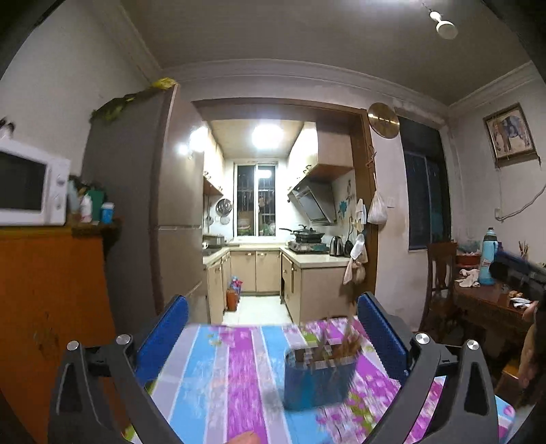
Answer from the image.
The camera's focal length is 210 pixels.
(1) Give an estimate of the distance between the blue utensil holder near (317, 379) and the spot at (288, 252). Use metres.
Solution: about 2.25 metres
(2) Please determine how far apart the spot at (199, 153) and the counter near (218, 376) are. Use metres.
Solution: about 1.19 metres
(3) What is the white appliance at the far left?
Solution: A microwave
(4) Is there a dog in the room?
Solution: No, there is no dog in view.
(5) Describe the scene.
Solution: A table with a colourful striped and flowered cloth stands in a home, with a container on it and gripper jaws reaching in from the bottom. Behind it, a wide opening leads to a small, brightly lit kitchen with pale cabinets and a window. A tall fridge and a microwave are on the left, and a wooden chair and another table are on the right.
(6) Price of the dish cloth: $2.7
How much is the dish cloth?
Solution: $2.7
